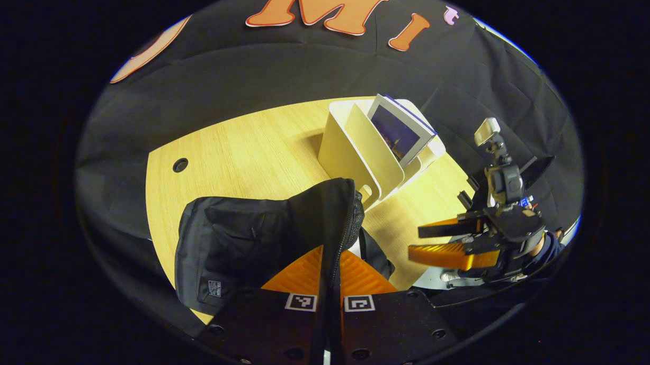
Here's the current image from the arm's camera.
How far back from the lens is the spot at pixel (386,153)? 13.9 inches
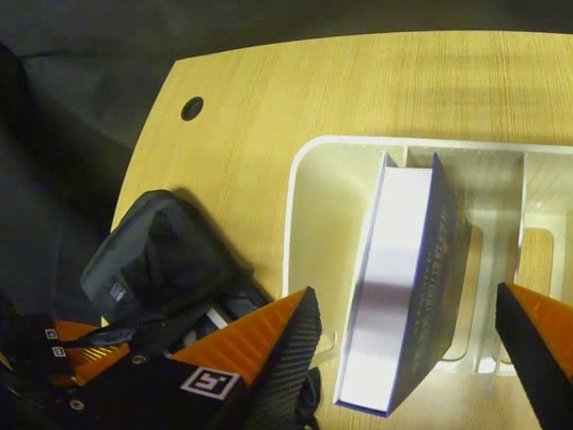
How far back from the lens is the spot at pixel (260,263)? 17.7 inches
